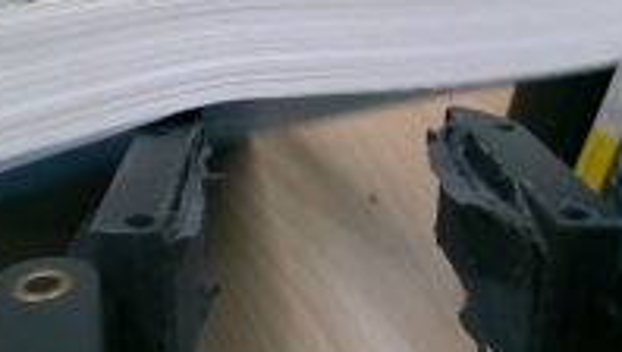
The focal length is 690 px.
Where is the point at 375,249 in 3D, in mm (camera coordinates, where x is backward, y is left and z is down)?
(-283, -25, 29)

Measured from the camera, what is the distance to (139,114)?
9.6 centimetres

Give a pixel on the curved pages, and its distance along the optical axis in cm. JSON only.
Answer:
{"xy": [152, 33], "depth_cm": 9.7}

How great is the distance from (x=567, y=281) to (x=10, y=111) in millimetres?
82

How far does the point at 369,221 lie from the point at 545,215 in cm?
21.9

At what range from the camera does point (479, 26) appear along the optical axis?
134mm

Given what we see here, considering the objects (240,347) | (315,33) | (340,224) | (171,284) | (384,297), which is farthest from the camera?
(340,224)

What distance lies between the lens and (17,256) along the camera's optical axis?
0.874 ft

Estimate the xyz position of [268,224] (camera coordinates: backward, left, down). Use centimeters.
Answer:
(-28.9, 1.8, 2.0)

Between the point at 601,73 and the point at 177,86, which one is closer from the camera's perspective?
the point at 177,86

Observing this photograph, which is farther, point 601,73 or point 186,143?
point 601,73

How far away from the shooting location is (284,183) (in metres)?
0.309

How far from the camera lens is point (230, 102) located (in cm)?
10.5

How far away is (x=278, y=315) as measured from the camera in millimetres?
256

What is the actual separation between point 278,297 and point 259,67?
0.168 meters

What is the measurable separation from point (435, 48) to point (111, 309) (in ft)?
0.263

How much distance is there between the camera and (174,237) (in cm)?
7.4

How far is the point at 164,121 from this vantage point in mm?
102
